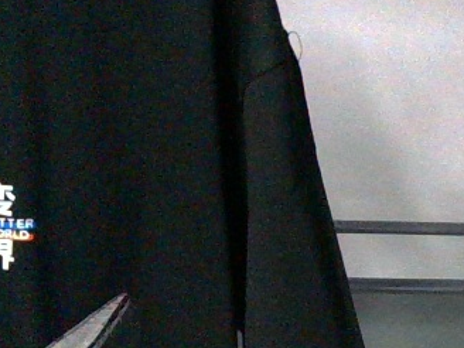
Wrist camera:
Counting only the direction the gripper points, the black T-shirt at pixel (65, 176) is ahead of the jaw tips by 19.9 centimeters.
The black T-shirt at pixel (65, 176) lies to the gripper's left.
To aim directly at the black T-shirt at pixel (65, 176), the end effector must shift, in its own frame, down.
